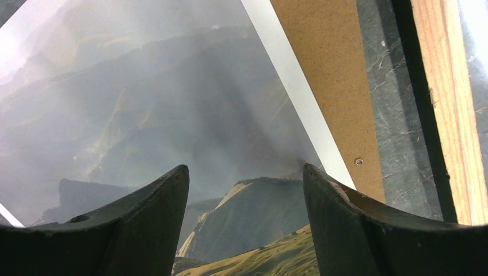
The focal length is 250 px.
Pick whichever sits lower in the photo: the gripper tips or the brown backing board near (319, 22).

The gripper tips.

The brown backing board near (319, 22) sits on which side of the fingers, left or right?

Right.

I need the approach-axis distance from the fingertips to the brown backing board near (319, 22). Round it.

4 cm.

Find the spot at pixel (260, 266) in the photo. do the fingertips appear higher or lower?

Higher.

